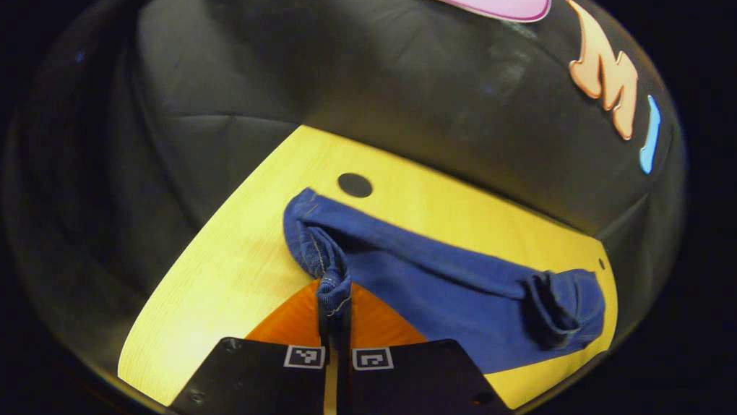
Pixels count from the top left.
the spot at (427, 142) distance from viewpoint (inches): 10
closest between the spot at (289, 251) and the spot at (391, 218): spot at (289, 251)
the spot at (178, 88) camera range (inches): 8
